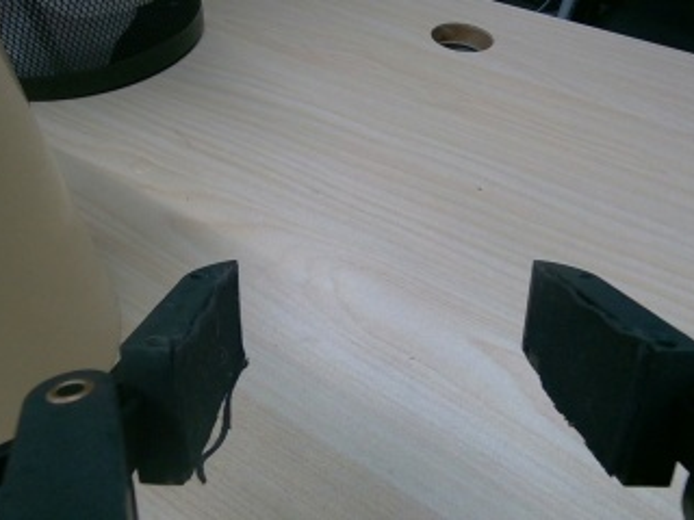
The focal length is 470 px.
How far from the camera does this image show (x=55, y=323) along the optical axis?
142 millimetres

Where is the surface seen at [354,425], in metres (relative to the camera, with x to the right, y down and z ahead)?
(0.003, 0.062, 0.176)

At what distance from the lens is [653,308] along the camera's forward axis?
8.56 inches

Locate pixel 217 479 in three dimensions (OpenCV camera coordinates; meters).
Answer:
(-0.044, 0.076, 0.161)

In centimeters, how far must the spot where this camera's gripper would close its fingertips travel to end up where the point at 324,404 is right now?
8.5

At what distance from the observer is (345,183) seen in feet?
0.852

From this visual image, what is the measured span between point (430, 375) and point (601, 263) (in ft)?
0.365

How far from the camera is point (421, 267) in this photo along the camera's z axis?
225 millimetres

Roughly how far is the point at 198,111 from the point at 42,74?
0.096 m

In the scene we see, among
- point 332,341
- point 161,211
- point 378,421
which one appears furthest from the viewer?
point 161,211

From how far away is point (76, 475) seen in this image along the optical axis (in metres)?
0.051

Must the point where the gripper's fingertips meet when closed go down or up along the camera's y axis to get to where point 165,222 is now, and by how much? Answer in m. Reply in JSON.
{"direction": "up", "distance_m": 0.025}

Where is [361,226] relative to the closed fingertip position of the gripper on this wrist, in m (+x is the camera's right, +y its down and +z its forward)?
(0.000, -0.023, 0.127)

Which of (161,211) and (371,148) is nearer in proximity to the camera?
(161,211)

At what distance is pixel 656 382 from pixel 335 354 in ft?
0.451

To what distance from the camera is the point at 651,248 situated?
0.241 m

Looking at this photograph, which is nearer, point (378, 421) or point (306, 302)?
point (378, 421)

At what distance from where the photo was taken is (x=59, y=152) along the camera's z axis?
0.265 meters

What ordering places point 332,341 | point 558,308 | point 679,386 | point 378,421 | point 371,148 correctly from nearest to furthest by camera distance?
point 679,386 → point 558,308 → point 378,421 → point 332,341 → point 371,148

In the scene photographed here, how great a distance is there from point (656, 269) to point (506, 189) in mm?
83

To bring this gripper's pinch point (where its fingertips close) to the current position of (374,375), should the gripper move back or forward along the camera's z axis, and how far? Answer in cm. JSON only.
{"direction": "forward", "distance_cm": 7.6}

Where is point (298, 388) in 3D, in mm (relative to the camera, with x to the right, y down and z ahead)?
(-19, 50, 184)

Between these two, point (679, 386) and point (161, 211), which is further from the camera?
point (161, 211)

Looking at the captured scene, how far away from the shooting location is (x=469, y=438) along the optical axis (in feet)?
0.574

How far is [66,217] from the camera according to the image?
0.478 feet

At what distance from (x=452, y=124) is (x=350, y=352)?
0.175 m

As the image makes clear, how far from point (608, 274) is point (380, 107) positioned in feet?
0.554
